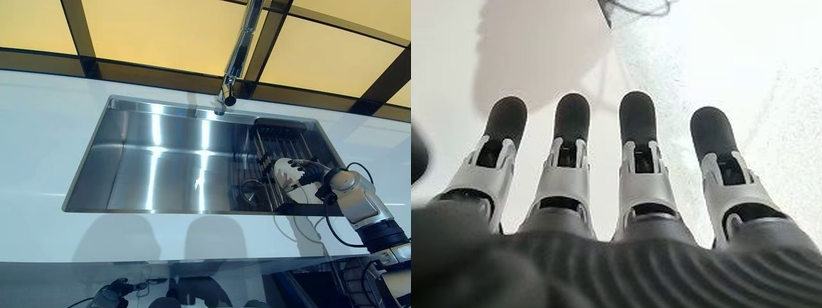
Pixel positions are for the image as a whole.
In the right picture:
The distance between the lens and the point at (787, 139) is 57.1cm.
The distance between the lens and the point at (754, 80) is 54.9cm.
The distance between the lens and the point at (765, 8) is 51.5cm.
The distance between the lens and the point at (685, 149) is 59.6cm.
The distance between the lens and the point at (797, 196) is 59.8cm.
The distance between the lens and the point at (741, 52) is 53.8cm.
